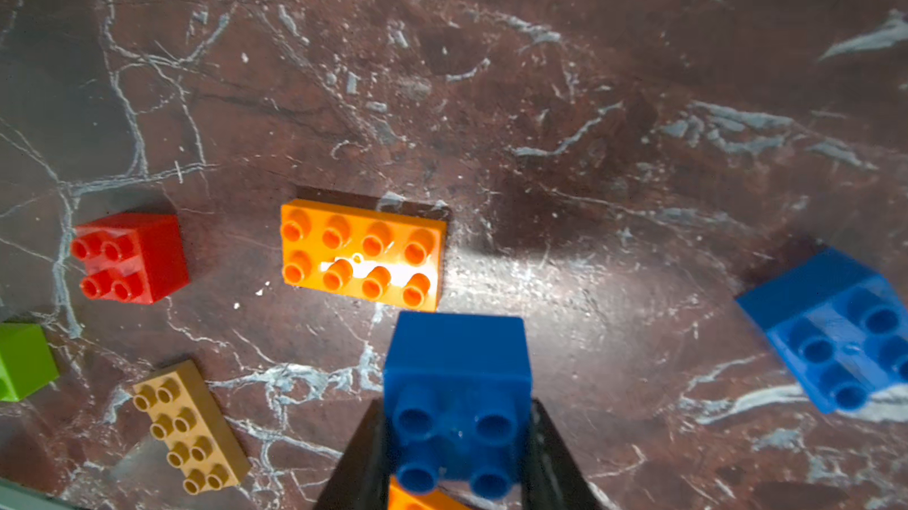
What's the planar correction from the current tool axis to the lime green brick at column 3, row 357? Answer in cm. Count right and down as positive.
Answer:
-23.0, 6.6
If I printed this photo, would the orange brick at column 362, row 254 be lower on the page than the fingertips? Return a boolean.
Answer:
false
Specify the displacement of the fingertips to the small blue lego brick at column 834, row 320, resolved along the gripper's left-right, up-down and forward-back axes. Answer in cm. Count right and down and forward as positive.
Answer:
10.9, -1.0, 2.2
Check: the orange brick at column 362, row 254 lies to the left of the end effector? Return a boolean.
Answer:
true
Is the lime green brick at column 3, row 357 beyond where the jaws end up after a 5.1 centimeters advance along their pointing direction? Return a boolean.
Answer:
true
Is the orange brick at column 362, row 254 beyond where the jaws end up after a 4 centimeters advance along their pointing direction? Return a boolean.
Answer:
true
